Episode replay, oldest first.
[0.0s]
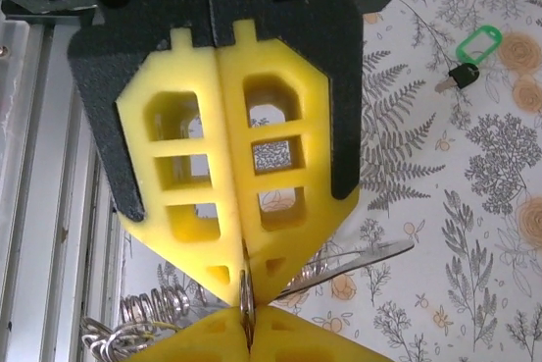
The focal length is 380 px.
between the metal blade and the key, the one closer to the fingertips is the metal blade.
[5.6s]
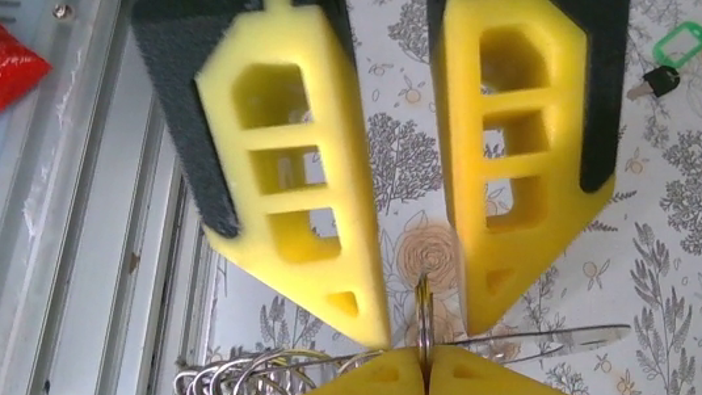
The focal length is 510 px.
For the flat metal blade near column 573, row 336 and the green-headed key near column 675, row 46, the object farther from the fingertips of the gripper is the green-headed key.
